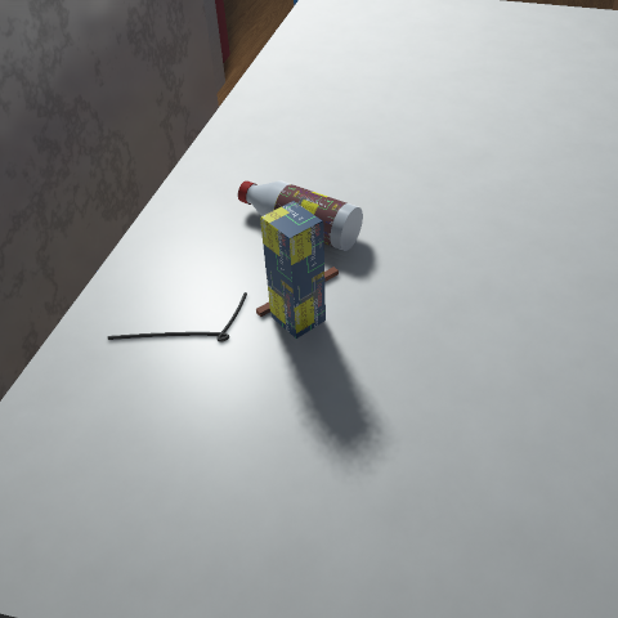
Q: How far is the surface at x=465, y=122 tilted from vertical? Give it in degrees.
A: 90
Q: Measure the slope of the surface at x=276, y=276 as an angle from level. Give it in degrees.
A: 90
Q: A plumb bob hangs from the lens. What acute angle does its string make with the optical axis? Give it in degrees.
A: 45
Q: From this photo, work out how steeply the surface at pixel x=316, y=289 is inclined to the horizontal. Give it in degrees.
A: 90
